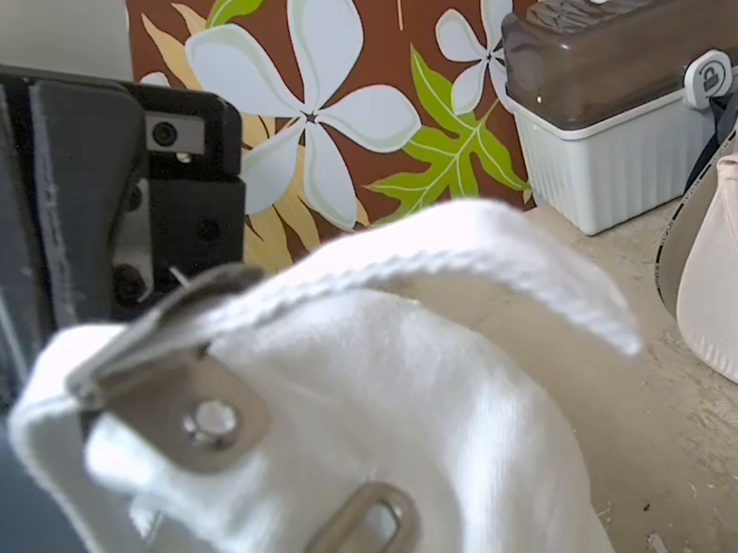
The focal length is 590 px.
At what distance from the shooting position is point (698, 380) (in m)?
0.465

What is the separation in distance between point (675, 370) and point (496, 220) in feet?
1.608

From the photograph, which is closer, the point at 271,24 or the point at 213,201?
the point at 213,201

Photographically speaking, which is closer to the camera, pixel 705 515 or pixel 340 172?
pixel 705 515

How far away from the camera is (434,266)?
0.247ft

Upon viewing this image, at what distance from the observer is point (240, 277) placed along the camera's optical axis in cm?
8.6

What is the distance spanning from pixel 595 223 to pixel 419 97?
25.8 cm

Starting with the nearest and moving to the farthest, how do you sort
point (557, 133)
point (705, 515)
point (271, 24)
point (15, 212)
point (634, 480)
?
point (15, 212)
point (705, 515)
point (634, 480)
point (557, 133)
point (271, 24)

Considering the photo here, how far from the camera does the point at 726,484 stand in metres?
0.383

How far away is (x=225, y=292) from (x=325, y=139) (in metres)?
0.676

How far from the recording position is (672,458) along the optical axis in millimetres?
417

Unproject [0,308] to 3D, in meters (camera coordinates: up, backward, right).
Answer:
(-0.005, -0.104, -0.056)

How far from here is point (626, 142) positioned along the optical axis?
2.038 ft

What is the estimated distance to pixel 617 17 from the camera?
579mm

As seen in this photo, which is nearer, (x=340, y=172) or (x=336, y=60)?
(x=336, y=60)

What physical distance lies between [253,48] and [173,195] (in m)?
0.550

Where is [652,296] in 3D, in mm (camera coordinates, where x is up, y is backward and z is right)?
(-19, -566, 292)

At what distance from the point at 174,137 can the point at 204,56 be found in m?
0.541

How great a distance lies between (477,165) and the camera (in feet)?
2.626

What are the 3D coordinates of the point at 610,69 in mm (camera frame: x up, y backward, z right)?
(197, -589, 250)

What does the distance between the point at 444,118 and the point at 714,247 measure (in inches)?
15.80

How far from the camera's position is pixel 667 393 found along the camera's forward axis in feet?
1.529

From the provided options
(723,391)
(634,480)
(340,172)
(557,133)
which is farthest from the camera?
(340,172)
